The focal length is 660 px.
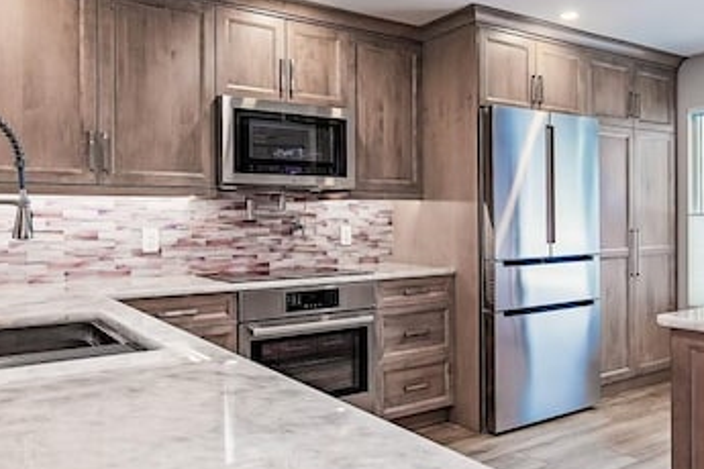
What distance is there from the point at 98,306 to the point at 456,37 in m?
2.57

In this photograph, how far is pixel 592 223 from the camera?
3.97 meters

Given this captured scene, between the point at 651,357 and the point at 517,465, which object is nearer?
the point at 517,465

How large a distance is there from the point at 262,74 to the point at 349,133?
0.57 metres

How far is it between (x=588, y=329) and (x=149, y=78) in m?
2.86

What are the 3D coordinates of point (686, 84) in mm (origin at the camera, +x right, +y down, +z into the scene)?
(2486, -1113, 4624)

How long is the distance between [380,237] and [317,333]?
113 centimetres

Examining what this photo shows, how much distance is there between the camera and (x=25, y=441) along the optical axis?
0.88 m

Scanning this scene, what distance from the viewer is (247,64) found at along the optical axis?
11.4ft

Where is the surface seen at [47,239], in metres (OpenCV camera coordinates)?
(-1.42, 0.02, 3.26)

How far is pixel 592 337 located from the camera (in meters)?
3.98

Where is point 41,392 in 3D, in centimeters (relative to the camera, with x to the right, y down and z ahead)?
(-49, 25, 112)

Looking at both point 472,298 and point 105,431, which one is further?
point 472,298

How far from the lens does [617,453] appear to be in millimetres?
3280

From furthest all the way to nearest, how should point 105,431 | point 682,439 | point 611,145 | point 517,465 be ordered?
point 611,145 → point 517,465 → point 682,439 → point 105,431

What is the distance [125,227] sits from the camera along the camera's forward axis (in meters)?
3.45

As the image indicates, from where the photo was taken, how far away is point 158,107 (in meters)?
3.24

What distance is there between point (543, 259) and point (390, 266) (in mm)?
943

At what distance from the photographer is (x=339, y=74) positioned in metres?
3.74

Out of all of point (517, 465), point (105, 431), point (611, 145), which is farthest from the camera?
point (611, 145)

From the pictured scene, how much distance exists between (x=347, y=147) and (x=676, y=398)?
7.31ft

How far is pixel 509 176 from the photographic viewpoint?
362 centimetres

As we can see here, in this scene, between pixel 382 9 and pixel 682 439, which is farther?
pixel 382 9
